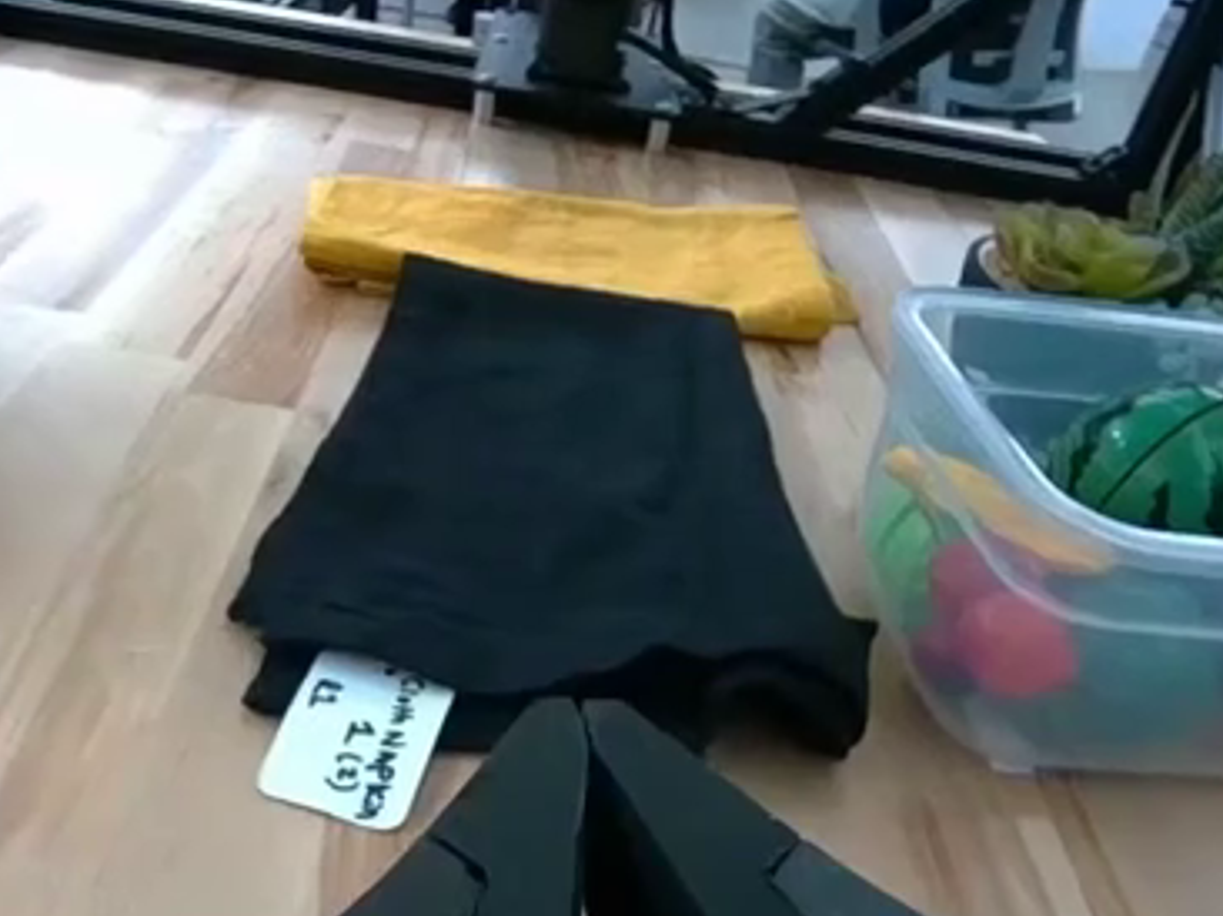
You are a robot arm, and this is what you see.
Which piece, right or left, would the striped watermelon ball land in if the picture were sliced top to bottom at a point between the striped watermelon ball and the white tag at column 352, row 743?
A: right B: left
A
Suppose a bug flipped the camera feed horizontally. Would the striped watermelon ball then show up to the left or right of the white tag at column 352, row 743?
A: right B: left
B
